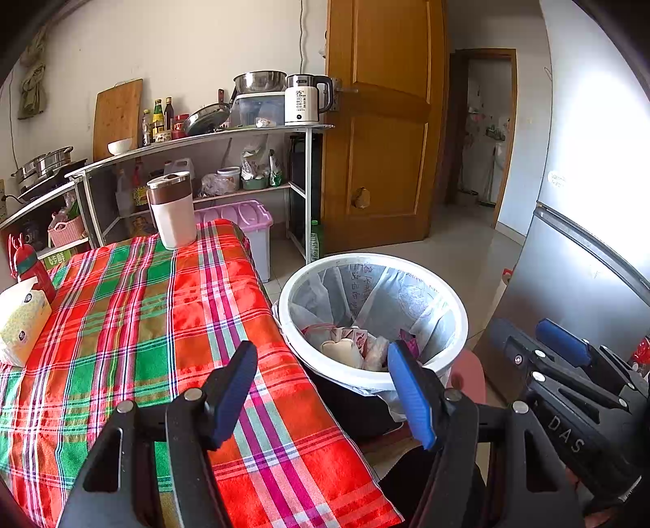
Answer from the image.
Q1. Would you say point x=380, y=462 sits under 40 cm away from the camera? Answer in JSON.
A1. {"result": false}

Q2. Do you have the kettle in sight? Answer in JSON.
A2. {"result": true}

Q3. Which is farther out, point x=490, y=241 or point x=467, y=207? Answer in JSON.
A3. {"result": "point x=467, y=207"}

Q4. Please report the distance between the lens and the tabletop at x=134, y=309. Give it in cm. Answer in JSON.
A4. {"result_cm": 26.9}

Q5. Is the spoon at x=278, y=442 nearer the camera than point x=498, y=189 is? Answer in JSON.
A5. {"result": null}

